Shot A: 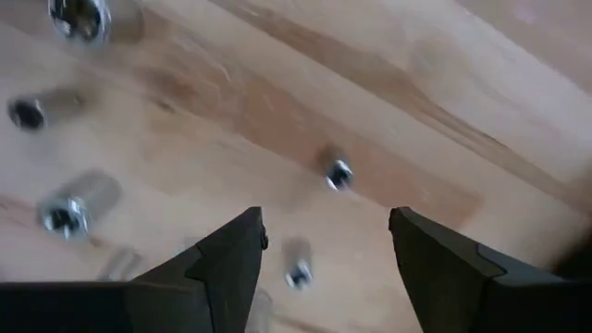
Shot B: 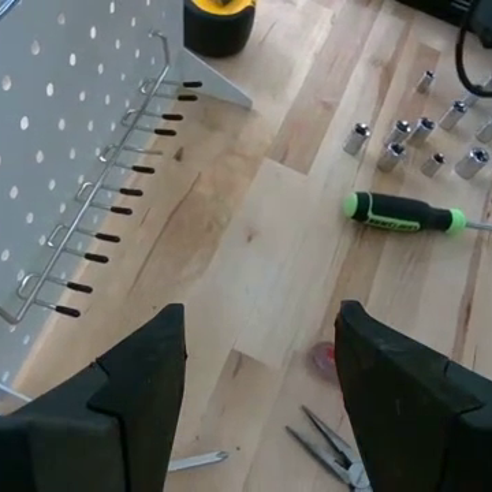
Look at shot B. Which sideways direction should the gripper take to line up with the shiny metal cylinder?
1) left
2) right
2

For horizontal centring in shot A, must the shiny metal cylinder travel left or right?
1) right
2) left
1

